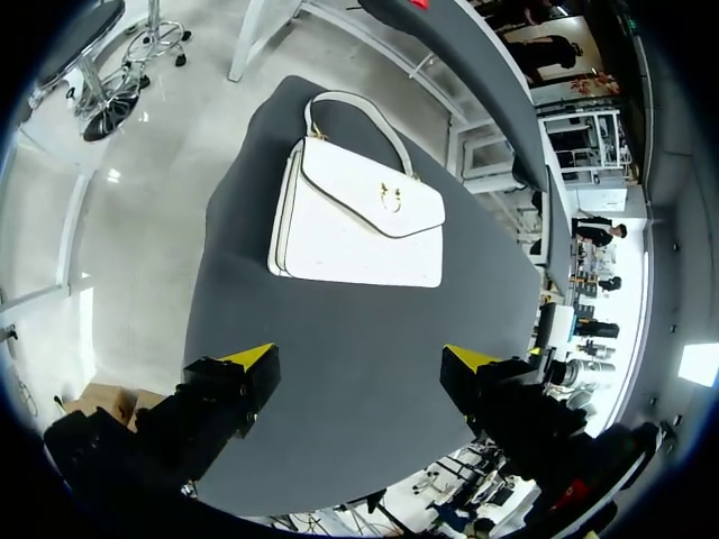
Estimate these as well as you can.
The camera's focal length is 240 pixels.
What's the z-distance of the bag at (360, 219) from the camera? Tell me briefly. The camera is separated from the bag at (360, 219) by 0.219 meters.
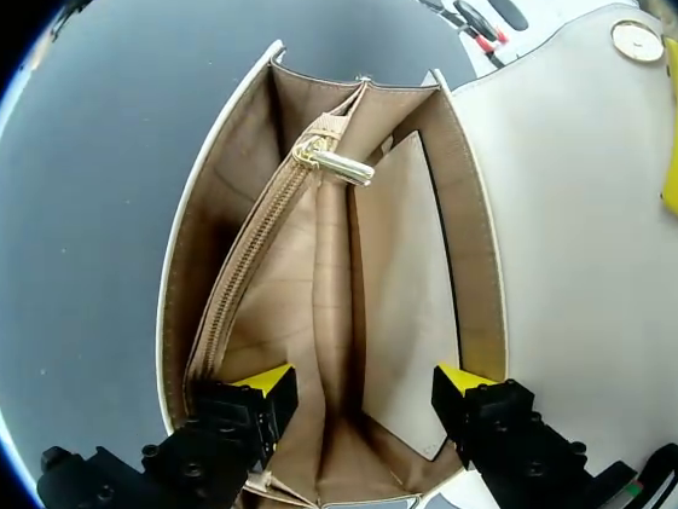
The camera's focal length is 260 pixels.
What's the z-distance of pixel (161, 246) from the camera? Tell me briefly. The camera is separated from pixel (161, 246) by 0.139 meters.
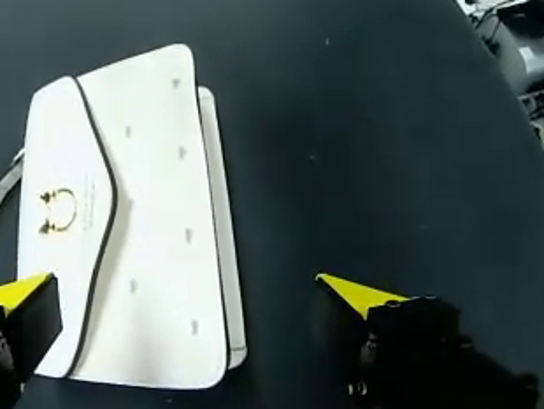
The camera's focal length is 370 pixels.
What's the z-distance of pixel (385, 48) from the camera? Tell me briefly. The camera is separated from pixel (385, 48) by 0.288 meters.
